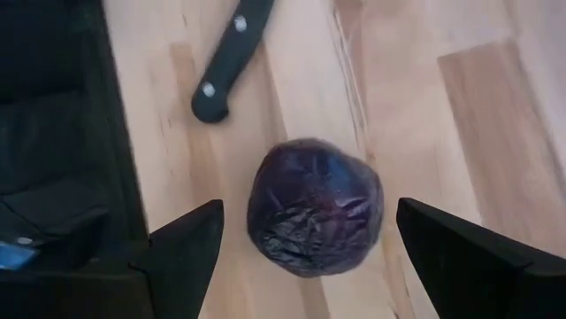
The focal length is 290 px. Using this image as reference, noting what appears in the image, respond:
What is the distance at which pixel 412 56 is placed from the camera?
0.15 metres

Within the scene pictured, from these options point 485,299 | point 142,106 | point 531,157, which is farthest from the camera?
point 142,106

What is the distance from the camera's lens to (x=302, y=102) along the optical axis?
163mm

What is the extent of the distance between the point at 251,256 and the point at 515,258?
0.13 metres

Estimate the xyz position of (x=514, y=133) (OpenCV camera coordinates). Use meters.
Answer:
(0.118, -0.014, 0.148)

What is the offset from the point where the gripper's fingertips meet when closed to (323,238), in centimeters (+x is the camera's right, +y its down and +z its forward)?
(0.3, 1.3, 0.6)

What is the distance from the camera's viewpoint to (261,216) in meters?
0.12

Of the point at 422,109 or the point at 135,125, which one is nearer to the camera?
the point at 422,109

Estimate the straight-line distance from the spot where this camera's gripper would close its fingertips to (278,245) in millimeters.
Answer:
24

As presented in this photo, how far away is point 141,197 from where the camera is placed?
0.18 m

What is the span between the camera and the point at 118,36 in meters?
0.18

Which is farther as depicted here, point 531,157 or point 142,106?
point 142,106

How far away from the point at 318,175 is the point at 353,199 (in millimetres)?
17

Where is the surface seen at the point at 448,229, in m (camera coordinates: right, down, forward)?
(0.044, 0.019, 0.078)

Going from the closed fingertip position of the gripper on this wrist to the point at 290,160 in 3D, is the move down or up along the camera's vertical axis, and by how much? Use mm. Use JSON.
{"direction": "up", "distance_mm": 18}

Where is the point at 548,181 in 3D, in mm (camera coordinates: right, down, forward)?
(134, 11, 145)

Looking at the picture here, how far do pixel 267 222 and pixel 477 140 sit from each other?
11.9 cm

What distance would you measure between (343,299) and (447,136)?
106 mm

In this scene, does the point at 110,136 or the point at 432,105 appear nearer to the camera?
the point at 432,105

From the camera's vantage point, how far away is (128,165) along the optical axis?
0.18 meters

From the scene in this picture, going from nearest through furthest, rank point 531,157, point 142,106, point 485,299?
1. point 485,299
2. point 531,157
3. point 142,106

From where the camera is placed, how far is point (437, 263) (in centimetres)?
8.3

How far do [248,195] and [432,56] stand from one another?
128mm

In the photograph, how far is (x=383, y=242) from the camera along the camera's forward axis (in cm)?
15.6

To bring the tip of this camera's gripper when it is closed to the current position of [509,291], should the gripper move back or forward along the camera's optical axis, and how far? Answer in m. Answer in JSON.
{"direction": "back", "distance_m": 0.049}

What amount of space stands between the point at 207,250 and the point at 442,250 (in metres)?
0.07

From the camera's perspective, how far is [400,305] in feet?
0.51
